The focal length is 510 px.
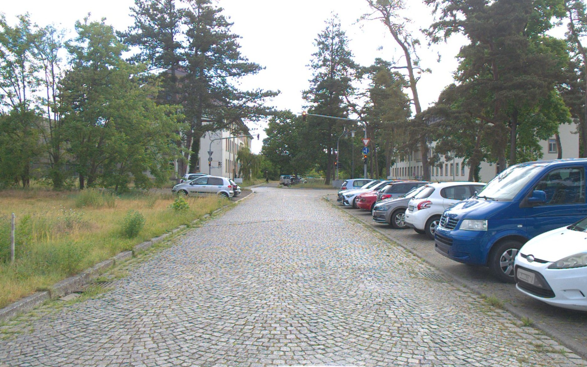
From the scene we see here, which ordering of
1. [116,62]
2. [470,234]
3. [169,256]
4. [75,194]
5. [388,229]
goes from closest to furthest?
[470,234]
[169,256]
[388,229]
[75,194]
[116,62]

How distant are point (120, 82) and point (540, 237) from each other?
29.5m

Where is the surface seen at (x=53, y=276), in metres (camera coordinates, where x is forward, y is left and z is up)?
(7.37, 3.48, -1.29)

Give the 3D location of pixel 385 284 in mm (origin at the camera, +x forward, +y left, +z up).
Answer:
(7674, -1384, -1451)

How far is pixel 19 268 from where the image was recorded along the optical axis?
730cm

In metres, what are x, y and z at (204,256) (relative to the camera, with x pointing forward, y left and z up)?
(9.77, 1.70, -1.33)

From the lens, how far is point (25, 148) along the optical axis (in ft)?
87.0

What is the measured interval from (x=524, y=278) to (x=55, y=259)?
7102mm

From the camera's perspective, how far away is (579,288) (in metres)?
5.87

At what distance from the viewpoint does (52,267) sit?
25.4 ft

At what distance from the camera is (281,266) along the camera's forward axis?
28.8 ft

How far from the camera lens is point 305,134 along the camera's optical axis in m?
75.2

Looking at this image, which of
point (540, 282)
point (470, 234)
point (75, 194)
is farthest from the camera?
point (75, 194)

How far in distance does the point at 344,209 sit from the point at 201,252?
1535cm

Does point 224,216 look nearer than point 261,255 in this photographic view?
No

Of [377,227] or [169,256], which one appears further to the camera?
[377,227]

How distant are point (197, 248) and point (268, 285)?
13.1 ft

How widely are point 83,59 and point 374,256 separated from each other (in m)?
23.2

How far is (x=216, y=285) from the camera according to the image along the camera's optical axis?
7.21m

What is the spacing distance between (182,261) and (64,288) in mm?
2584

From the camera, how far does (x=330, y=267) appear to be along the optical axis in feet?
29.4

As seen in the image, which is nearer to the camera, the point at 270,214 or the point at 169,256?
the point at 169,256

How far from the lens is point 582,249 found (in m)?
5.97
